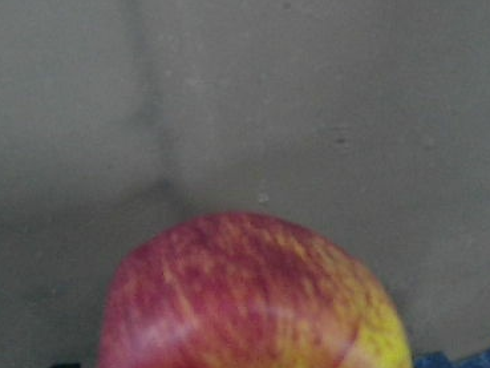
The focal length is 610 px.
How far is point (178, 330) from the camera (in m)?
0.110
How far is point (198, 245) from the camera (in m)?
0.127
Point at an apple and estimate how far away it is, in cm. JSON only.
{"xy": [258, 350], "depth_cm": 10.7}
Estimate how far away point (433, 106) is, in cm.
16.1
